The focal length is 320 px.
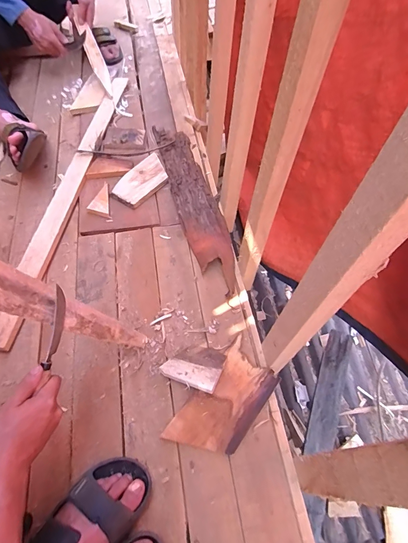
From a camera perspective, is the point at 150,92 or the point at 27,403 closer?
the point at 27,403

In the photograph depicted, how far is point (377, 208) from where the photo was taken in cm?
26.8

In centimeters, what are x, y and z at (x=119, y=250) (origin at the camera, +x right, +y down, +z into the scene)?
(-19.9, -5.0, 76.2)

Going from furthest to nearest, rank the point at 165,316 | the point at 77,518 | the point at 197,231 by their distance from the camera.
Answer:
1. the point at 197,231
2. the point at 165,316
3. the point at 77,518

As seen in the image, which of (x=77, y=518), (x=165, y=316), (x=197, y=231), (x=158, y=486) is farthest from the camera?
(x=197, y=231)

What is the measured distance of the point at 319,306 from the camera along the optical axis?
39.3 centimetres

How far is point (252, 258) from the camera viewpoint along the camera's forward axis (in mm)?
657

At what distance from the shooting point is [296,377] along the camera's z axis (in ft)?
3.834

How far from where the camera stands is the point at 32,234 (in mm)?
758

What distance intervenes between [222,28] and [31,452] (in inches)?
32.40

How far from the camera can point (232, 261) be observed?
2.425ft

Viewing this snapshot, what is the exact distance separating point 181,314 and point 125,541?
376mm

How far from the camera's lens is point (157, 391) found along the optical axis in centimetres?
60.5

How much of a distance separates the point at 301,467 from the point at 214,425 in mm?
151

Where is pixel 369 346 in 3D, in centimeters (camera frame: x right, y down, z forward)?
(63.5, 28.9, 123.9)

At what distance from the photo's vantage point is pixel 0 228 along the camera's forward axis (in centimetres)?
76.2

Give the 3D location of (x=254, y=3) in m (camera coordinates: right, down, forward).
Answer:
(0.074, -0.393, 0.472)

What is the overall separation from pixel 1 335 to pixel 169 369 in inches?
13.00

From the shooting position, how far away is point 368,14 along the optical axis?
700mm

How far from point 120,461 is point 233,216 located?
593 millimetres

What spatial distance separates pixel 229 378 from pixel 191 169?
0.544m

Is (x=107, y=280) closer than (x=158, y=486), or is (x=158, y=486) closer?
(x=158, y=486)

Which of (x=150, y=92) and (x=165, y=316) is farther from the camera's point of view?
(x=150, y=92)
